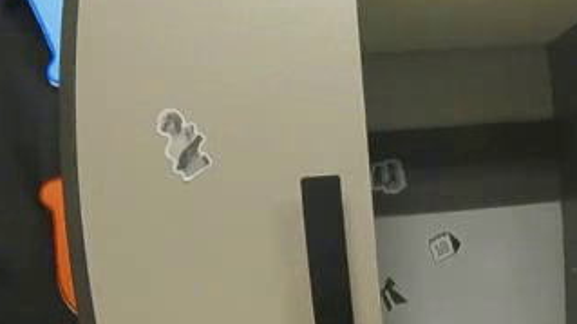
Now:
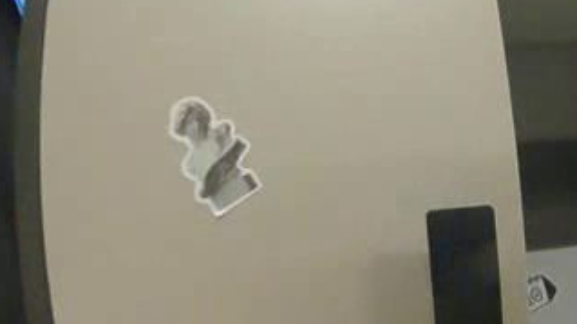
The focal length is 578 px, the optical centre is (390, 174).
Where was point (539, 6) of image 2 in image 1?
[438, 27]
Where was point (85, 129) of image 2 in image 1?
[105, 132]
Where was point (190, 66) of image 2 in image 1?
[169, 92]
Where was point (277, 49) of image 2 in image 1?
[222, 81]
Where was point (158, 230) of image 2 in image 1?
[151, 194]
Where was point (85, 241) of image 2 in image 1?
[106, 201]
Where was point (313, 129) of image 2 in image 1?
[244, 131]
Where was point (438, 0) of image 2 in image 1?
[324, 46]
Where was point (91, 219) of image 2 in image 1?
[109, 188]
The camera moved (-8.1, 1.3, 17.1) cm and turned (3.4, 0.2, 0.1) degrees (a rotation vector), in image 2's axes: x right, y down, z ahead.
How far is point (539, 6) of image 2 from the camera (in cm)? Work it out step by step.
In image 1: (438, 27)
Lens distortion: too large to triangulate
Estimated depth ~ 45.9 cm
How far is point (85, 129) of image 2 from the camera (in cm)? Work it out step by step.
In image 1: (105, 132)
Lens distortion: too large to triangulate
Estimated depth ~ 27.2 cm
